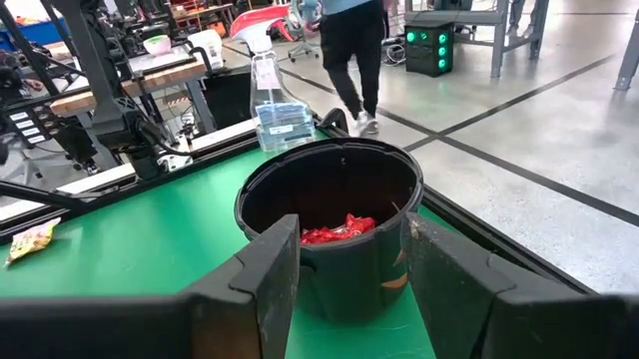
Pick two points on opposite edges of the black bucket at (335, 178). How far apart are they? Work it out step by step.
Real span ≈ 19.0 cm
Edges: (309, 311), (339, 138)
Span in the image = √((339 - 309)² + (311 - 138)²) = 176 px
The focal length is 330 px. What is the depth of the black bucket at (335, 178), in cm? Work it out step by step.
Depth = focal length × real span / span in the image = 330 × 19.0 / 176 = 35.6 cm
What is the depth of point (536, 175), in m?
1.740
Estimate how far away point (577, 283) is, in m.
0.305
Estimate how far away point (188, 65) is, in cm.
186.3
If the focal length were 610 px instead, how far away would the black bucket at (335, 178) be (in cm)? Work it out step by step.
Depth = focal length × real span / span in the image = 610 × 19.0 / 176 = 65.9 cm
